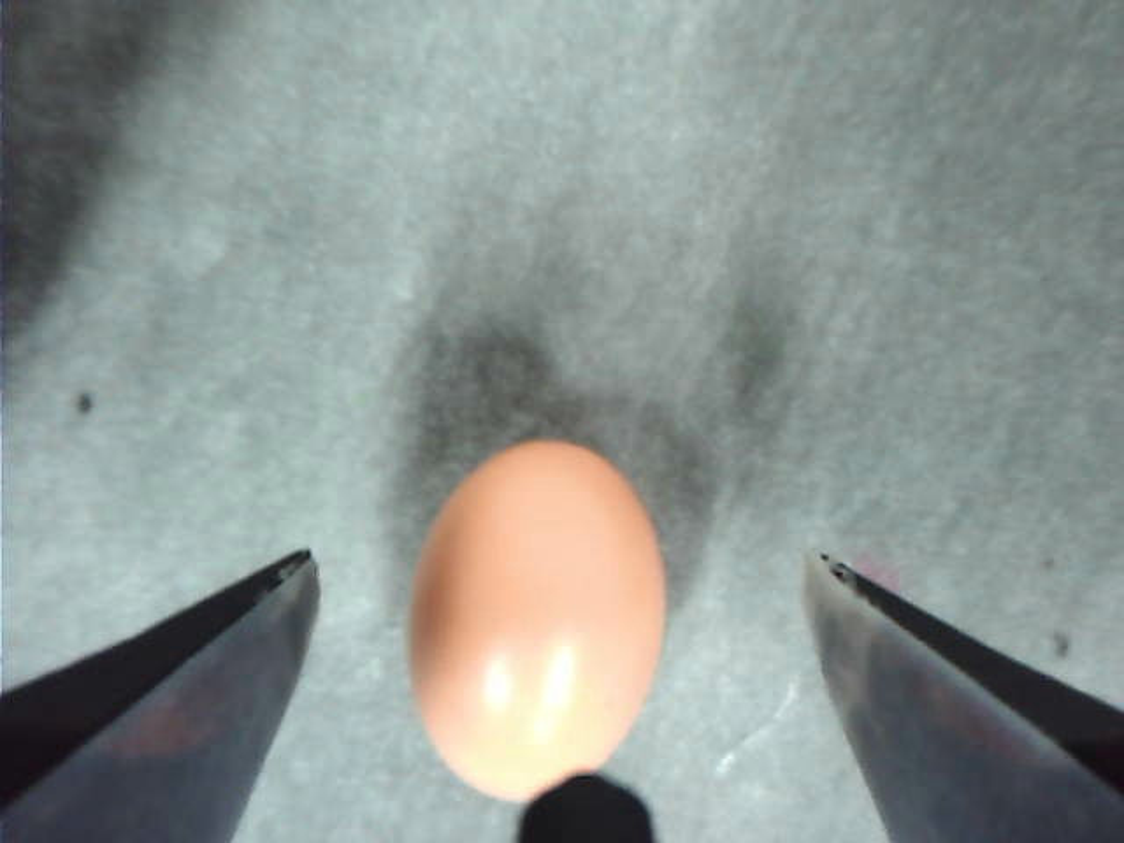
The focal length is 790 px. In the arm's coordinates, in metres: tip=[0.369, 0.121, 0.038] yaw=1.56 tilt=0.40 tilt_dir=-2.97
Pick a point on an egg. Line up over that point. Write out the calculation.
Egg: at (540, 605)
Where the gripper would land: (575, 571)
Offset right in the image ~ -0.005 m
Offset up in the image ~ -0.003 m
Image right, in the arm's axes = (cos(yaw), sin(yaw)) = (cos(1.56), sin(1.56)) = (0.011, 1.000)
Image up, in the arm's axes = (-sin(yaw), cos(yaw)) = (-1.000, 0.011)
Move = offset right * image right + offset up * image up = -0.005 * (0.011, 1.000) + (-0.003) * (-1.000, 0.011) = (0.003, -0.005) m
Goal = tip + move = (0.369, 0.121) + (0.003, -0.005) = (0.372, 0.116) m
Distance to move = sqrt(0.003**2 + (-0.005)**2) = 0.006 m
Lined up before the move (within 0.02 m)? 0.006 < 0.02, so yes
